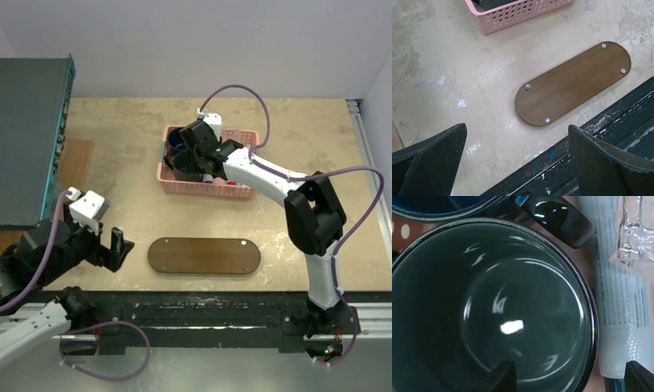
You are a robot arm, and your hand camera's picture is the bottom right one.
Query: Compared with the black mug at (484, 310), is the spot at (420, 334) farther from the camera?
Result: No
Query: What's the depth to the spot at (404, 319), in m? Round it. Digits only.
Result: 0.18
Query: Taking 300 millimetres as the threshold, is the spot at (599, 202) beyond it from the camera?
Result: No
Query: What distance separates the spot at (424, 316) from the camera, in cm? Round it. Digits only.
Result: 19
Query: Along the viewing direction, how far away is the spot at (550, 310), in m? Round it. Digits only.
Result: 0.23
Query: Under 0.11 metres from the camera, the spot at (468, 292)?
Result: No
